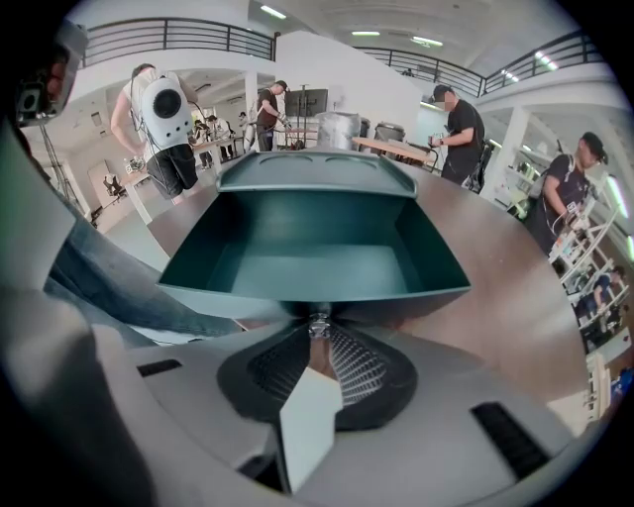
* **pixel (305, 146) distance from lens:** 392.8 cm
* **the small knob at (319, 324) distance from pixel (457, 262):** 12.7 cm
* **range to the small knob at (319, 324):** 10.2 cm
